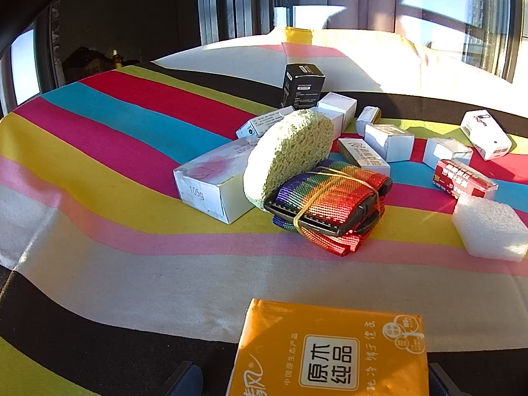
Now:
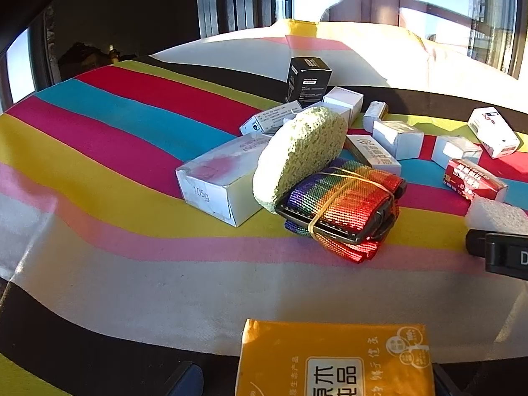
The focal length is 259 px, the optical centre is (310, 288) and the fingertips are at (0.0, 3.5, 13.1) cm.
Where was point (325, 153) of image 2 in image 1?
[313, 153]
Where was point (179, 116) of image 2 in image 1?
[178, 121]
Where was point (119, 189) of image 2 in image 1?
[120, 188]
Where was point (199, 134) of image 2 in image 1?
[197, 138]
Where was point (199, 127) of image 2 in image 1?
[198, 131]
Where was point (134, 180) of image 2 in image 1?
[134, 180]
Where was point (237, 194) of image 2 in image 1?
[229, 193]
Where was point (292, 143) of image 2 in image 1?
[278, 143]
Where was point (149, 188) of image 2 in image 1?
[149, 188]
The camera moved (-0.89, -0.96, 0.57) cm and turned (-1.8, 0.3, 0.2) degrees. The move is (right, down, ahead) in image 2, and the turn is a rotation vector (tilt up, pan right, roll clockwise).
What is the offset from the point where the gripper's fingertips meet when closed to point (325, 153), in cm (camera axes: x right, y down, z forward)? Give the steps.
In image 1: (313, 153)
Lens distortion: too large to triangulate
Depth by eye ≈ 14.7 cm
Right of the camera ≈ 0.9 cm
Down from the camera ≈ -8.5 cm
Offset = (right, down, depth) − fingertips = (0.9, -8.5, 14.7) − (0.0, 3.5, 13.1) = (0.9, -12.0, 1.6) cm
Between the fingers? no
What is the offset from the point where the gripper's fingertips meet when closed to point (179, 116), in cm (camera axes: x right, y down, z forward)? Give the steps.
In image 1: (178, 121)
Lens distortion: too large to triangulate
Depth by eye ≈ 20.4 cm
Right of the camera ≈ -14.0 cm
Down from the camera ≈ -18.3 cm
Offset = (right, down, depth) − fingertips = (-14.0, -18.3, 20.4) − (0.0, 3.5, 13.1) = (-14.0, -21.8, 7.3) cm
Between the fingers? no
